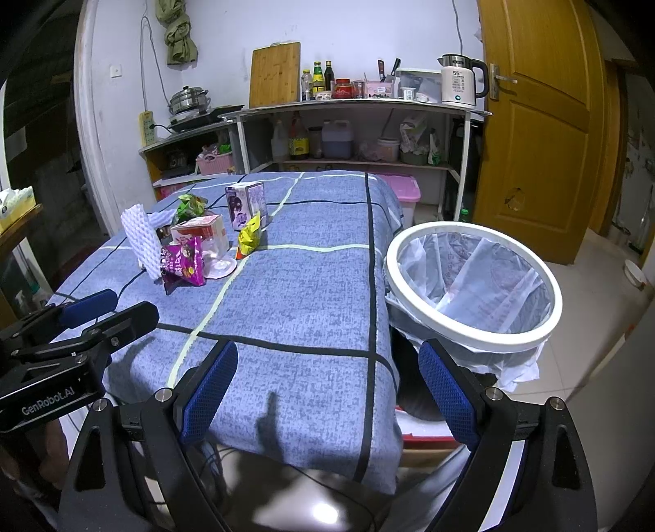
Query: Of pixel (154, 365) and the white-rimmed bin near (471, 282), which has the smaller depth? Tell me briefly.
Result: Pixel (154, 365) sits closer.
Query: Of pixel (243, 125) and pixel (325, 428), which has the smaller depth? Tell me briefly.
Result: Pixel (325, 428) sits closer.
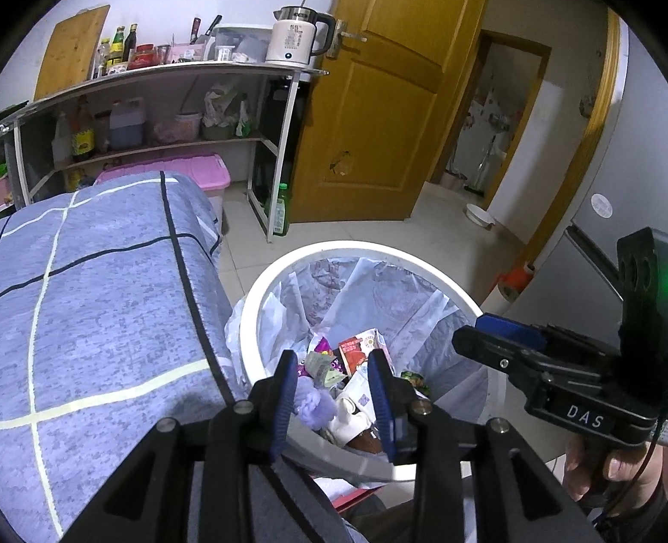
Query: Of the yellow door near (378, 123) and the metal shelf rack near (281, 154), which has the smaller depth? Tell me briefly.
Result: The metal shelf rack sits closer.
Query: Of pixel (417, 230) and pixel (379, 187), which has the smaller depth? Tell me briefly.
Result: Pixel (379, 187) sits closer.
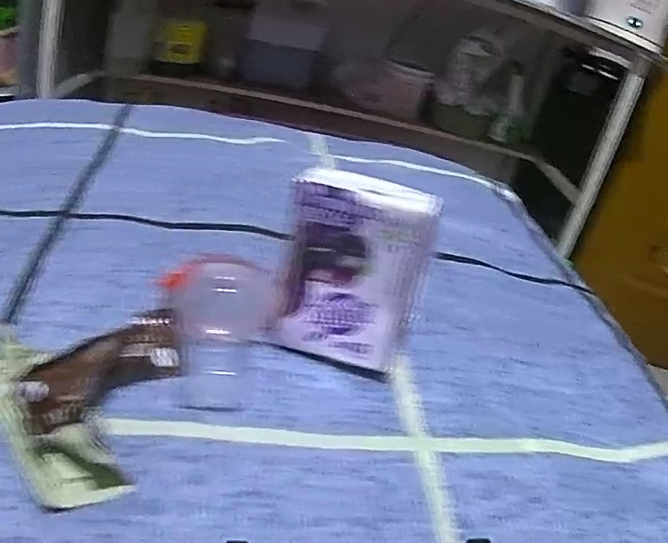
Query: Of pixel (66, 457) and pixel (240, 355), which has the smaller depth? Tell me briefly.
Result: Pixel (66, 457) sits closer.
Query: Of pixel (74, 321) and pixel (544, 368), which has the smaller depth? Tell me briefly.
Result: Pixel (74, 321) sits closer.
